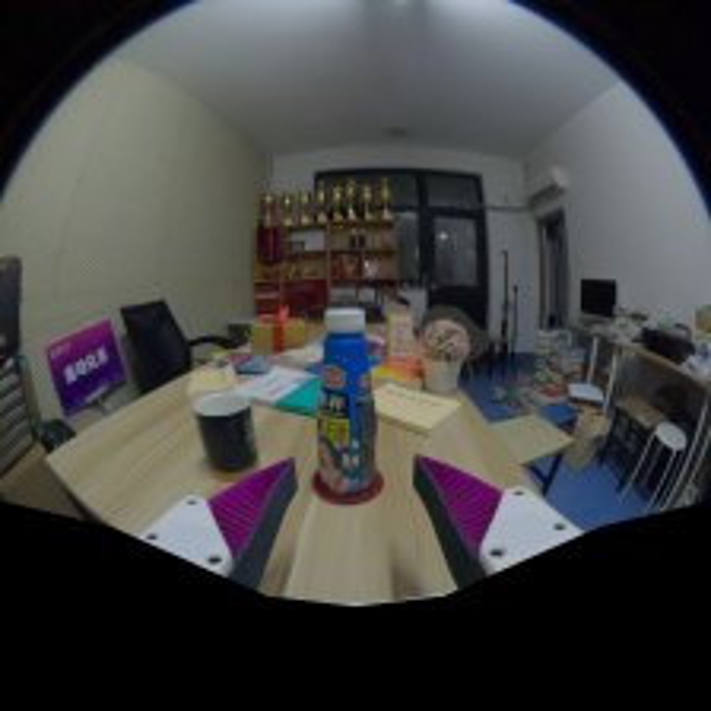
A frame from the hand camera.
For this image, determine the depth of the pale wooden bench at pixel x=144, y=452. Answer in m.

0.33 m

What's the distance to the surface at x=134, y=372 from the camera position (m)?

1.44 m

How far does the surface at x=233, y=303 lie from the point of view of this shot (m)?

2.90 m

Estimate how far from the lens the surface at x=188, y=211 is. Answer in m.

1.88 m

Do you think the surface at x=407, y=214 or the surface at x=557, y=201 is closer to the camera?

the surface at x=557, y=201

